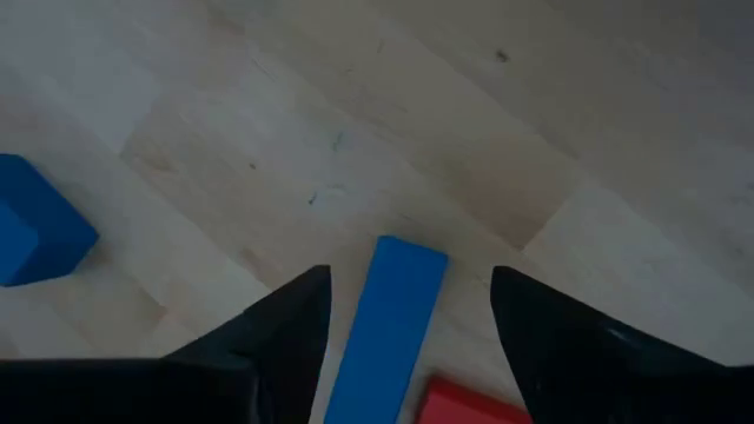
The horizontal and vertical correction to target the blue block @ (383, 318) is 0.009 m left and 0.039 m down.
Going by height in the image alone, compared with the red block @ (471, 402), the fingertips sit higher.
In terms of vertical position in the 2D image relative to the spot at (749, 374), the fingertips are further up.
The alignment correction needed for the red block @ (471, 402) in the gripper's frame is 0.026 m right and 0.069 m down.
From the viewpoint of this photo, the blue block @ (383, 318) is 0.155 m away.
